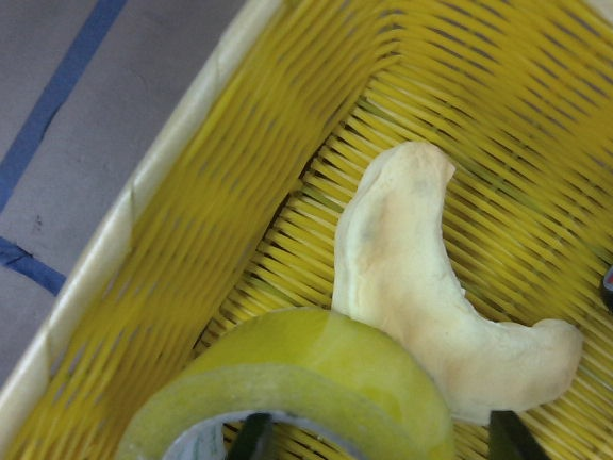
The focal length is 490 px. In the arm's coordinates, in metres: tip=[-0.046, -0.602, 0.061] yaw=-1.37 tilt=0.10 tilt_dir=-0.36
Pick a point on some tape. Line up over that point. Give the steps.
Tape: pixel (332, 377)
Spot straight below the gripper: (379, 435)
Gap right in the image ≈ -0.015 m
Gap up in the image ≈ 0.025 m
Image right, in the arm's axes = (cos(yaw), sin(yaw)) = (cos(-1.37), sin(-1.37)) = (0.199, -0.980)
Image up, in the arm's axes = (-sin(yaw), cos(yaw)) = (0.980, 0.199)
Move = gap right * image right + gap up * image up = -0.015 * (0.199, -0.980) + 0.025 * (0.980, 0.199) = (0.022, 0.020) m
Goal = tip + move = (-0.046, -0.602) + (0.022, 0.020) = (-0.024, -0.582) m
Length of the move = sqrt(0.022^2 + 0.020^2) = 0.030 m
Already lined up (within 0.02 m)? 0.030 >= 0.02, so no
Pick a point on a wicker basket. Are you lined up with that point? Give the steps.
Wicker basket: pixel (551, 109)
Spot straight below the gripper: (379, 435)
Gap right in the image ≈ 0.074 m
Gap up in the image ≈ 0.114 m
Image right, in the arm's axes = (cos(yaw), sin(yaw)) = (cos(-1.37), sin(-1.37)) = (0.199, -0.980)
Image up, in the arm's axes = (-sin(yaw), cos(yaw)) = (0.980, 0.199)
Move = gap right * image right + gap up * image up = 0.074 * (0.199, -0.980) + 0.114 * (0.980, 0.199) = (0.126, -0.050) m
Goal = tip + move = (-0.046, -0.602) + (0.126, -0.050) = (0.080, -0.652) m
Length of the move = sqrt(0.126^2 + (-0.050)^2) = 0.136 m
Lined up (within 0.02 m)? 0.136 >= 0.02, so no
